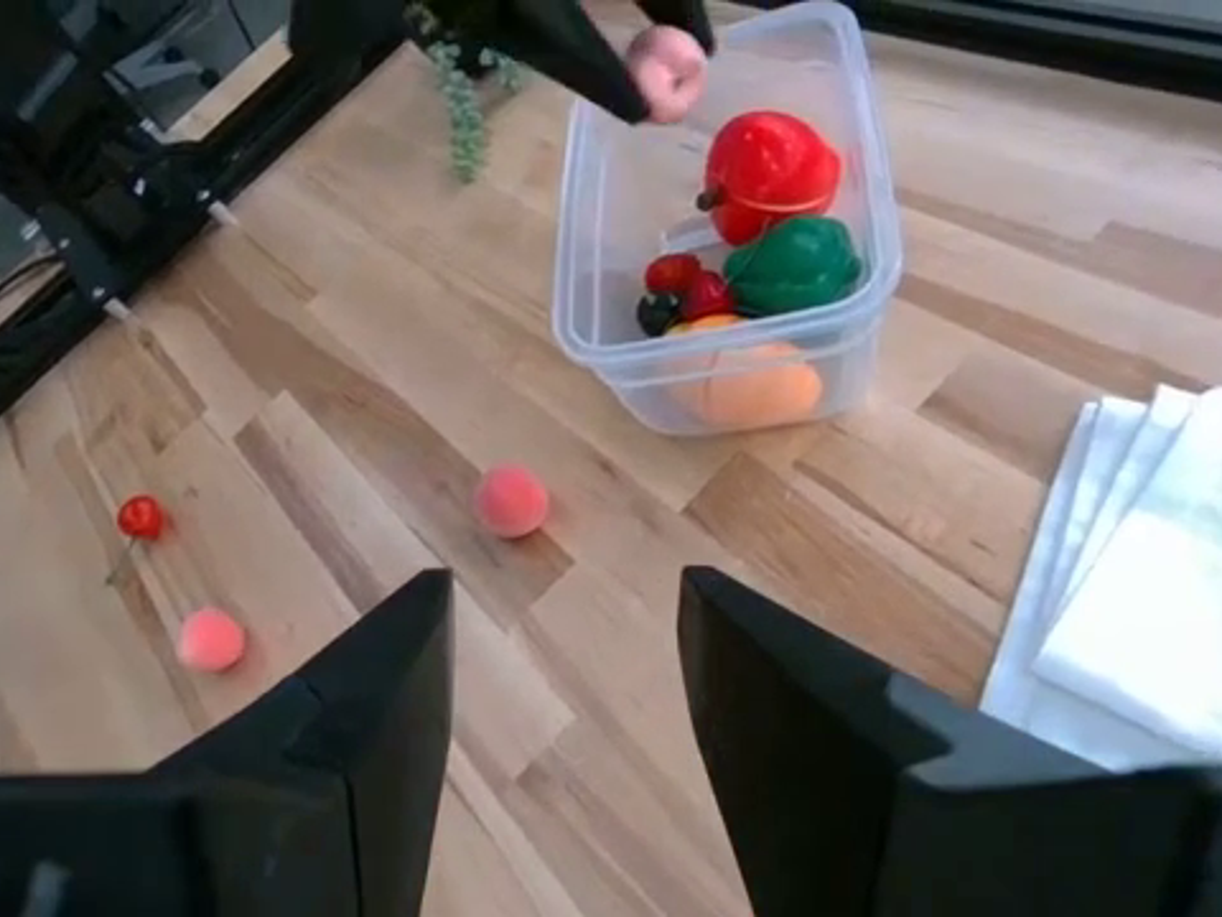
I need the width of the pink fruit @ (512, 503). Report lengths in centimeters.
3.1

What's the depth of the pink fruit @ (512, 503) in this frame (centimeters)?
36.3

